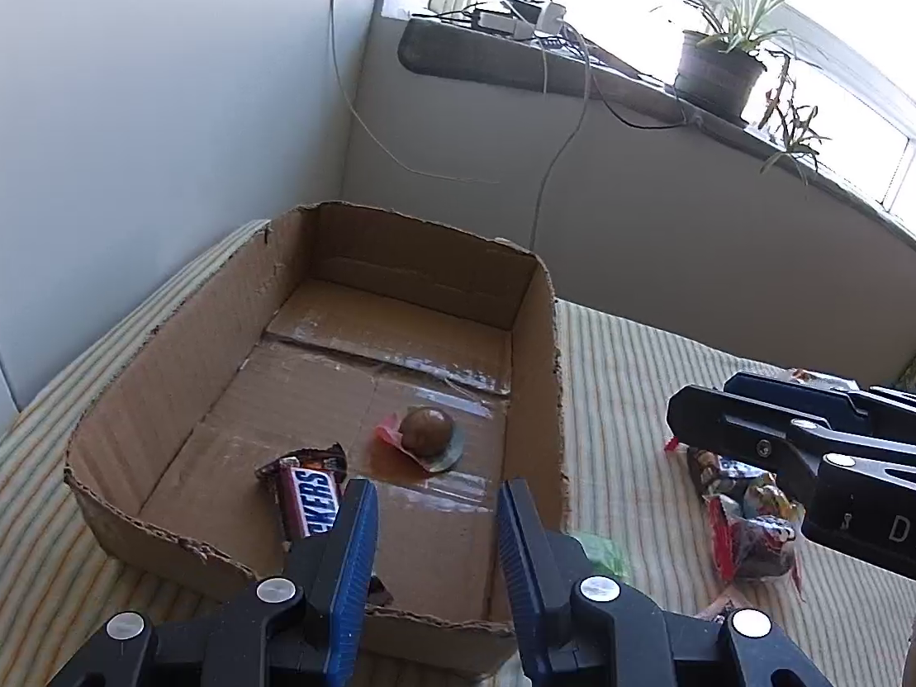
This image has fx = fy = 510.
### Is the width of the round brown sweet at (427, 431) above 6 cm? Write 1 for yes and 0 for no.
0

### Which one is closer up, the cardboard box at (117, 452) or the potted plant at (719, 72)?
The cardboard box

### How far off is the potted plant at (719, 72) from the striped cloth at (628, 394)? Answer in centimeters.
57 cm

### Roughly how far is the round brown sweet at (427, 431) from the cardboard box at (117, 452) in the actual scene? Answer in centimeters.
14 cm

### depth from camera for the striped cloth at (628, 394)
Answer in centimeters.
34 cm

